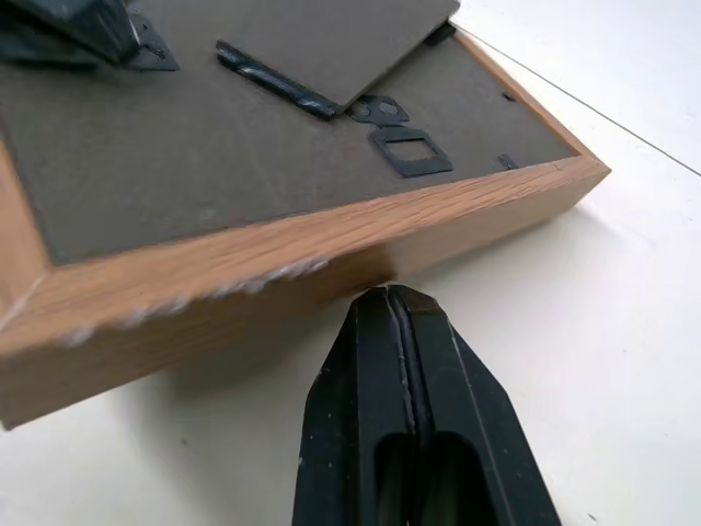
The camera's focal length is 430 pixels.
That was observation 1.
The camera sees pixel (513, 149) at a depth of 149 millimeters.
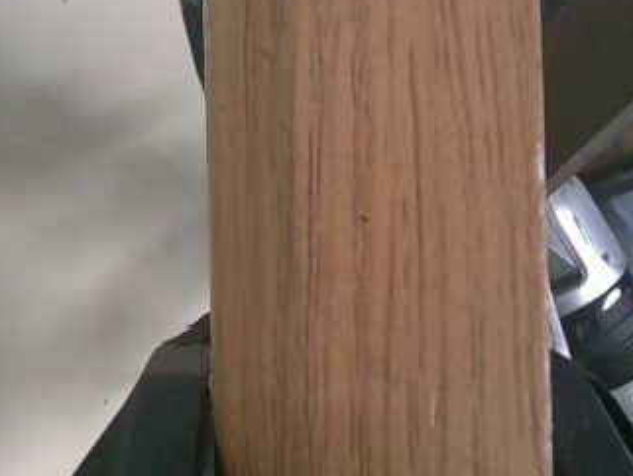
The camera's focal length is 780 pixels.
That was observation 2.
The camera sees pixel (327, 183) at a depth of 69 millimeters.
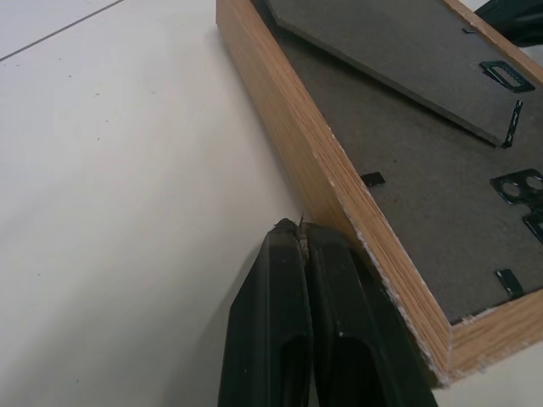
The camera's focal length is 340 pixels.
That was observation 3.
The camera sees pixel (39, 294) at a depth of 92 millimeters.
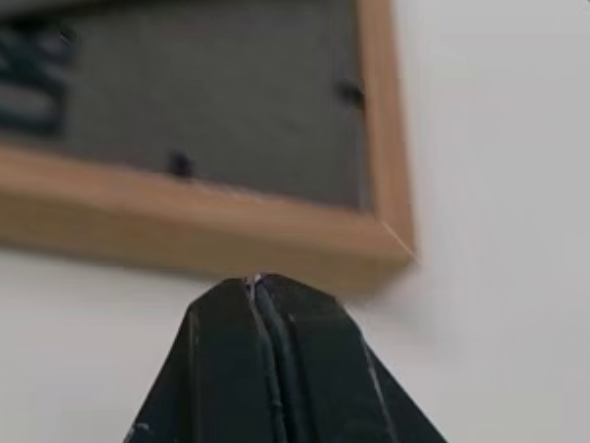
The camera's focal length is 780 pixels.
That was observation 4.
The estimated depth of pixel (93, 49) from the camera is 166 millimeters.
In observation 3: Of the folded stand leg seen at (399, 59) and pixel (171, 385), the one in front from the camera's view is pixel (171, 385).
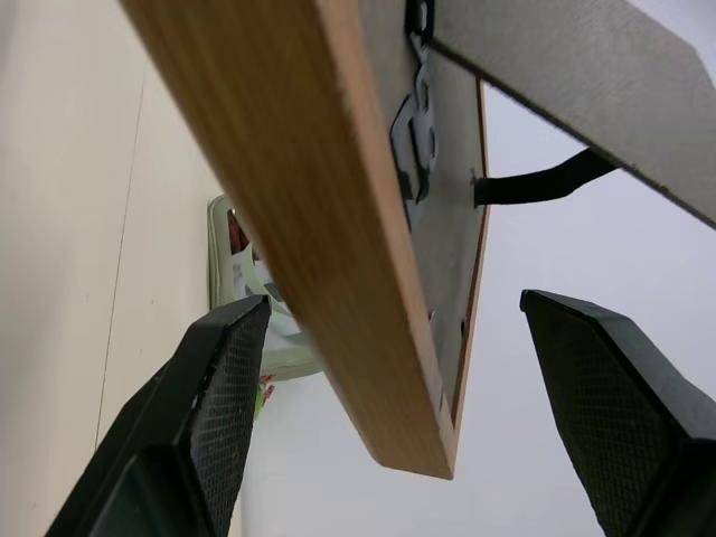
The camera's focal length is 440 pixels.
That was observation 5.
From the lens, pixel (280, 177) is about 66 millimeters away.
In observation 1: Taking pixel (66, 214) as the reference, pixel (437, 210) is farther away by 27 millimeters.
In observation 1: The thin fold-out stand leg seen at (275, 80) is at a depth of 109 millimeters.
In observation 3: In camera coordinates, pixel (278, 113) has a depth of 107 millimeters.
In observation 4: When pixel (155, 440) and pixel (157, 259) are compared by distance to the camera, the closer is pixel (155, 440).
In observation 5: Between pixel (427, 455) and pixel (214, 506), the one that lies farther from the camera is pixel (427, 455).
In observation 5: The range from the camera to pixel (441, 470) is 120 millimeters.
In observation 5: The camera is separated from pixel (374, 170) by 65 millimeters.
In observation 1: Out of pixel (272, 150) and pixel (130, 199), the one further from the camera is pixel (272, 150).
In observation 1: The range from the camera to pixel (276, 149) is 94 millimeters.
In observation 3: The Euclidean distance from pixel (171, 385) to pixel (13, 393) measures 37 millimeters.
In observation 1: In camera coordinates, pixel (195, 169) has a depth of 80 millimeters.
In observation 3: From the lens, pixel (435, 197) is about 97 millimeters away.
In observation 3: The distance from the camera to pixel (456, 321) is 75 millimeters.
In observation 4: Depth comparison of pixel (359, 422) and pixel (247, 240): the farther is pixel (247, 240).
